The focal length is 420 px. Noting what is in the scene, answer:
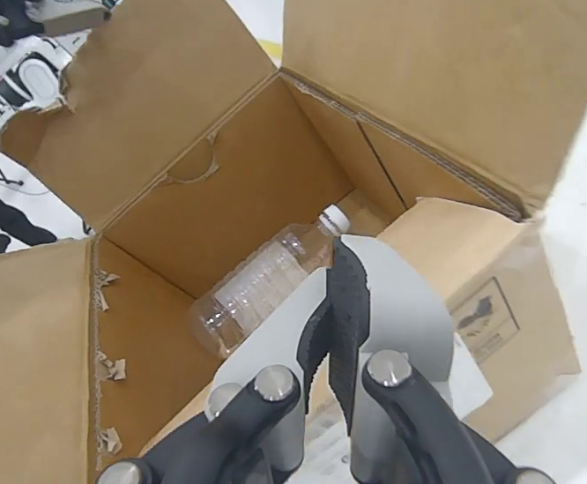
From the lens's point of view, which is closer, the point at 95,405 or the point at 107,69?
the point at 95,405

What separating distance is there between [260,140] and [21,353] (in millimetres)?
256

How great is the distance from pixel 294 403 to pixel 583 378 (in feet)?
0.801

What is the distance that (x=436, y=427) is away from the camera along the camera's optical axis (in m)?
0.071

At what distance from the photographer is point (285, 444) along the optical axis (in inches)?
3.26

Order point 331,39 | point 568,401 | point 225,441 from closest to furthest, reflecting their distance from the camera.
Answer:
1. point 225,441
2. point 568,401
3. point 331,39

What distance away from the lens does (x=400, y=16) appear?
227 mm

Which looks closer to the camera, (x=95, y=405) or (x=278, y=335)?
(x=278, y=335)

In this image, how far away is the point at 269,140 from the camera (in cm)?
41.5

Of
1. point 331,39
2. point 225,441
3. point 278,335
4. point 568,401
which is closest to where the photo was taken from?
point 225,441

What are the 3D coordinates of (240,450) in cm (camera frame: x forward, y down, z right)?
(7.3, 3.7, -1.0)

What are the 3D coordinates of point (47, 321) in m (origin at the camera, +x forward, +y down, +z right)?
(0.300, 0.054, -0.168)

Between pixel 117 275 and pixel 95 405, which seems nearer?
pixel 95 405

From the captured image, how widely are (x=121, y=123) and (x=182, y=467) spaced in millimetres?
367

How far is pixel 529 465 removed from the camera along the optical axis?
0.753 feet

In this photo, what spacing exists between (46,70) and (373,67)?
2.219 metres

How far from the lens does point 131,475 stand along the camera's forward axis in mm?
70

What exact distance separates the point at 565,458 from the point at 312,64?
0.320 m

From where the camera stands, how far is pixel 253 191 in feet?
1.425

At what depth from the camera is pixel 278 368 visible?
86 millimetres

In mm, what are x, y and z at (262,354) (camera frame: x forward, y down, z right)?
(94, 25, -8)

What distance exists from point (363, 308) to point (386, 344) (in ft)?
0.034

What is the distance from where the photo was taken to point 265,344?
9.8 cm
